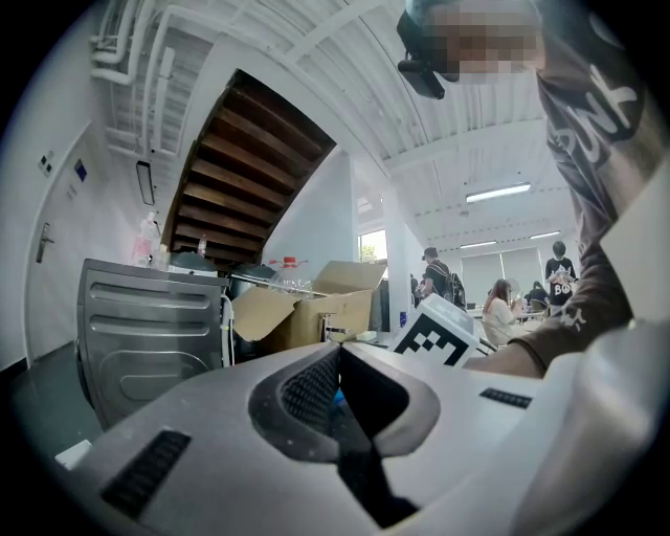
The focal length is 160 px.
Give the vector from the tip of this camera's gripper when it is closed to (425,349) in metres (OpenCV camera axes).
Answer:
(0.071, 0.021, 0.011)

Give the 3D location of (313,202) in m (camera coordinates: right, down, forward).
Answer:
(-0.290, -0.778, 1.834)

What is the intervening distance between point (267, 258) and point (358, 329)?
193.7 cm

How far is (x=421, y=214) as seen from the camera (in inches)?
129.60

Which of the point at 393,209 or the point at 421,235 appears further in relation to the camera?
the point at 421,235

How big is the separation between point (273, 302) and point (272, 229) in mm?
1743

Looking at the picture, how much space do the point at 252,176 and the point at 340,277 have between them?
5.075 feet

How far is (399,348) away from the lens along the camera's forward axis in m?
0.13

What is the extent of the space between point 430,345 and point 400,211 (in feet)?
7.36

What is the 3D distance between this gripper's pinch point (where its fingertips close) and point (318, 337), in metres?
0.63

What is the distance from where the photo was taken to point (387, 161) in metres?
1.92

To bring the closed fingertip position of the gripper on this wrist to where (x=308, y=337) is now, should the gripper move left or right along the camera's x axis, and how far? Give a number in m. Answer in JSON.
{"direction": "left", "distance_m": 0.133}

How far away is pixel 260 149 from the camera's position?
4.377 ft

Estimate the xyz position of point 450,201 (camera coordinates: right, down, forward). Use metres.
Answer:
(2.324, -1.329, 2.695)

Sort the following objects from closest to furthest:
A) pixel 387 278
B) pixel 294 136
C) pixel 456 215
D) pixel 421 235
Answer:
1. pixel 294 136
2. pixel 387 278
3. pixel 456 215
4. pixel 421 235

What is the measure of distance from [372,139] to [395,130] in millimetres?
303

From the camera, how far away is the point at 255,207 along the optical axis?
1850 millimetres

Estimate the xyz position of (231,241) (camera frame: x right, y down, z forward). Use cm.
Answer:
(-148.5, -35.1, 196.8)

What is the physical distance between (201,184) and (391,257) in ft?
8.07

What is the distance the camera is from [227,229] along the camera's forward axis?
1884 mm

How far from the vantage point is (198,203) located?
1429 mm

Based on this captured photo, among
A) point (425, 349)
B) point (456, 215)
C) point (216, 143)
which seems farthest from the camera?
point (456, 215)

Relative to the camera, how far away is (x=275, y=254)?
85.96 inches

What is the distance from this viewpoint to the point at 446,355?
111 mm

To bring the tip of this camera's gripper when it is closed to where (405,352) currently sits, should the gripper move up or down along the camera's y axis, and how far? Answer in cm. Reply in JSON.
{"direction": "down", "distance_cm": 2.7}

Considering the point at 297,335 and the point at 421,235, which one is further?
the point at 421,235

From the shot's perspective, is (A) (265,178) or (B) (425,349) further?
(A) (265,178)
